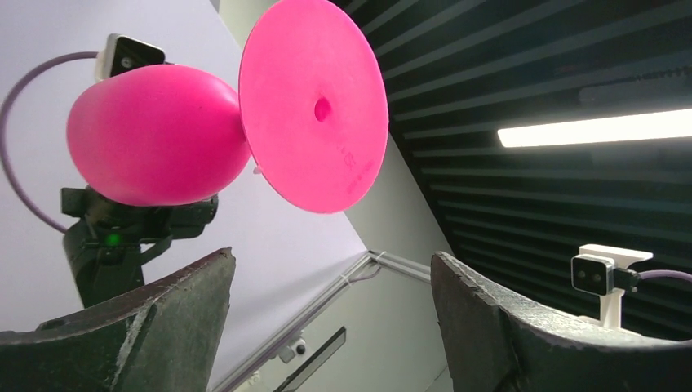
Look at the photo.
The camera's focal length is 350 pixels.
i need the depth for the surface at <411, 198>
(Unit: metres) Use a full sentence. The surface at <411, 198> lies at roughly 2.69 meters from the camera.
Is the distance from the camera to the surface at <457, 24> greater than the distance to the surface at <639, 164>? Yes
The surface at <374, 47> or the surface at <625, 78>, farther from camera? Use a full sentence. Looking at the surface at <374, 47> and the surface at <625, 78>, the one further back is the surface at <374, 47>.
Taking 1.2 meters as the threshold, is the surface at <479, 200> beyond it from the camera? Yes
Where along the depth axis is the surface at <545, 301>, counting from the camera, in metres? Use a full sentence. The surface at <545, 301> lies at roughly 2.43 meters from the camera.
